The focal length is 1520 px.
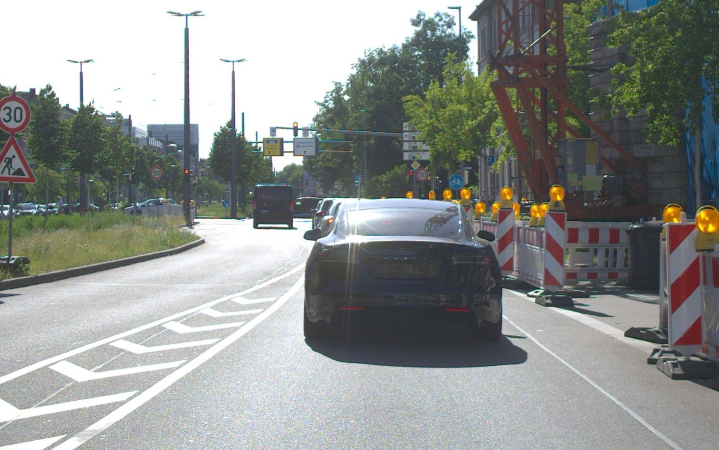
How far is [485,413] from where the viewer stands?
10.6 meters

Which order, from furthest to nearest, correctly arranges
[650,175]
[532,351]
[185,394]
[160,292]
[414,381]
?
[650,175] > [160,292] > [532,351] > [414,381] > [185,394]

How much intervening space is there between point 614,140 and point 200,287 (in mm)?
12398

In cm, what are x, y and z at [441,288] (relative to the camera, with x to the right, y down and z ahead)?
(76, 58, 1402)

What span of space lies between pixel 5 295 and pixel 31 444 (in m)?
12.5

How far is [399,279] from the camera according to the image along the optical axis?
14.2 meters

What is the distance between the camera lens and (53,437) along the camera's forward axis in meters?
9.53

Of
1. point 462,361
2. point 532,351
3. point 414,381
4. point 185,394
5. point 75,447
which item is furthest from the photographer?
point 532,351

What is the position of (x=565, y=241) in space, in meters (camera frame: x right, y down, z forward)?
(2.87, 0.23, 21.11)

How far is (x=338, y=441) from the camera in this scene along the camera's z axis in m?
9.43

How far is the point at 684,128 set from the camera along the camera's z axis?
90.7 feet

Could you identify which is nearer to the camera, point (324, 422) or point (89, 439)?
point (89, 439)

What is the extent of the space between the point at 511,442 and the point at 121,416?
9.02ft

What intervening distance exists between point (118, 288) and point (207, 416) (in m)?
13.6

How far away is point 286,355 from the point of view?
46.2ft

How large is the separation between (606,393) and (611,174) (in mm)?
19212

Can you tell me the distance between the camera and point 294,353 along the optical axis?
14424 millimetres

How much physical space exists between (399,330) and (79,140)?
4264cm

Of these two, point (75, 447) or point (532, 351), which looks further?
point (532, 351)

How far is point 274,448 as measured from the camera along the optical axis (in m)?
9.08

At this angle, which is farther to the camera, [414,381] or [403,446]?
[414,381]

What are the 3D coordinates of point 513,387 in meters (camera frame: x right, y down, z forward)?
(1.22, 1.28, 12.07)

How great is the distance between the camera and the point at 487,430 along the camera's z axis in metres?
9.85
